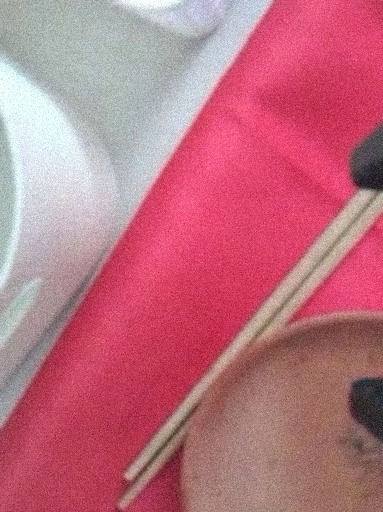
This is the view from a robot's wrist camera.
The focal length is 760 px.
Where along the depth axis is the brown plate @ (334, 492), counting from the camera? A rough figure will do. Approx. 0.32 metres
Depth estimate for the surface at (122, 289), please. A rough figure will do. Approx. 0.32 metres
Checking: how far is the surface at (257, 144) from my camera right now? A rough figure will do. Approx. 0.31 metres
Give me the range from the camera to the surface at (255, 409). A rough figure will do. Approx. 0.32 metres
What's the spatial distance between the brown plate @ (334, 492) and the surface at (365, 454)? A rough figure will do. Approx. 0.02 metres
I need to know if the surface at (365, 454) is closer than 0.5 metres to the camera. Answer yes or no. Yes
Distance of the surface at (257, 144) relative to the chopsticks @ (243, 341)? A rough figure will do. Approx. 0.08 metres
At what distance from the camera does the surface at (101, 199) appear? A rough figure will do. Approx. 0.29 metres
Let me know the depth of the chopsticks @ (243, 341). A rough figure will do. Approx. 0.32 metres
